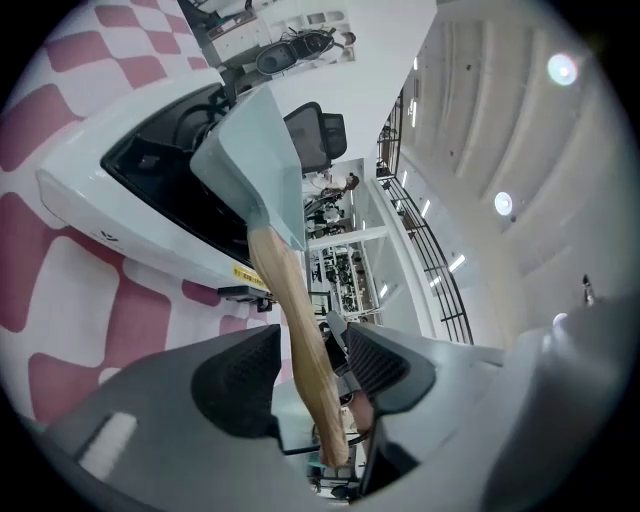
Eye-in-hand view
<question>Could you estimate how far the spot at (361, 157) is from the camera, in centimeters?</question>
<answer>~310.8 centimeters</answer>
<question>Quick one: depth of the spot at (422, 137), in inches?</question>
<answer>~194.0 inches</answer>
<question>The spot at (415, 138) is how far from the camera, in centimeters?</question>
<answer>~536.8 centimeters</answer>
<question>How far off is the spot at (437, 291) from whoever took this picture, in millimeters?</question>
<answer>~3037 millimeters</answer>
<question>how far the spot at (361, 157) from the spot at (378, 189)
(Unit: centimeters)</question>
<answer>~188.1 centimeters</answer>
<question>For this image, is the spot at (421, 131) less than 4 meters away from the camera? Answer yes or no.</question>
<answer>No</answer>
